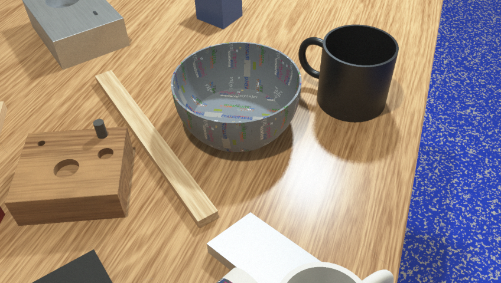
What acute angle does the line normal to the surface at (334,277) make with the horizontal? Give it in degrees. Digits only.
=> 2
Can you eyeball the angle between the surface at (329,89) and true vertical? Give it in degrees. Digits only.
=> 0
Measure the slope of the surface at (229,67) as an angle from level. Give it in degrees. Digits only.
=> 75
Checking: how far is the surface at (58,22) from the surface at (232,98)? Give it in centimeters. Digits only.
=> 28.8
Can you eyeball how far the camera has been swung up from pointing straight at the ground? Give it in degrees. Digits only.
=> 45
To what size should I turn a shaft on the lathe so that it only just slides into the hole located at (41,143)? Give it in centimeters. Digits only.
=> 0.9
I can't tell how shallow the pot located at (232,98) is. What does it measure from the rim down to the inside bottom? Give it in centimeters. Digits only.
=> 6.3
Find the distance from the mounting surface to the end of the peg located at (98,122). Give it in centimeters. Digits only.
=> 2.0
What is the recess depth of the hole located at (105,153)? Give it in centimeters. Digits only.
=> 0.9
